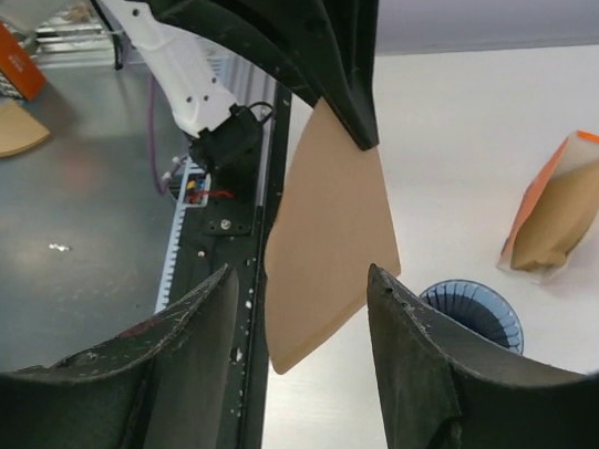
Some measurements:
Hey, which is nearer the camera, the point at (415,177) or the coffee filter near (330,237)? The coffee filter near (330,237) is closer.
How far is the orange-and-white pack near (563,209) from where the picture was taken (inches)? Roughly 19.2 inches.
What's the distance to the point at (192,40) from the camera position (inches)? That's 17.9 inches.
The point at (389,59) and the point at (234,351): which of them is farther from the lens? I'd go with the point at (389,59).
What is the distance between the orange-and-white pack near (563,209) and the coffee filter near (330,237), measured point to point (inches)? That's roughly 16.4 inches.
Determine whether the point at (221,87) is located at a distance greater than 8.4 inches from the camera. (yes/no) Yes
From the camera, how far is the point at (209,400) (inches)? 4.1 inches, roughly.
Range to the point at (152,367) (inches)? 2.7 inches or so.
